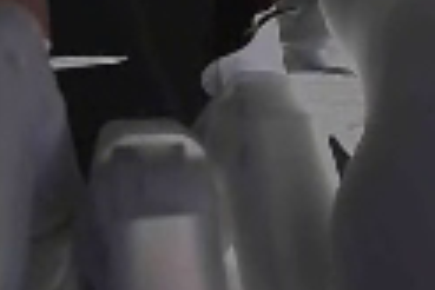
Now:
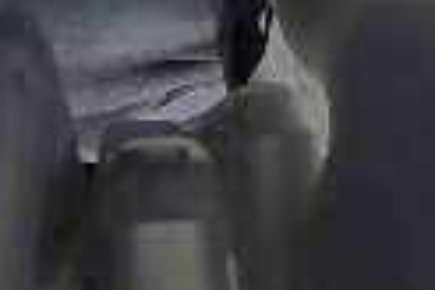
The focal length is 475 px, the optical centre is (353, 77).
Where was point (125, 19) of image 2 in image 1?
out of view
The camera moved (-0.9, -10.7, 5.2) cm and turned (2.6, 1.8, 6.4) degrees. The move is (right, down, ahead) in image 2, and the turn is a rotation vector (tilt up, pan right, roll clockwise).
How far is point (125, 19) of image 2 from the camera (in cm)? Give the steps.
Same point in image 1: out of view, so can't triangulate
Depth by eye ≈ 14.1 cm
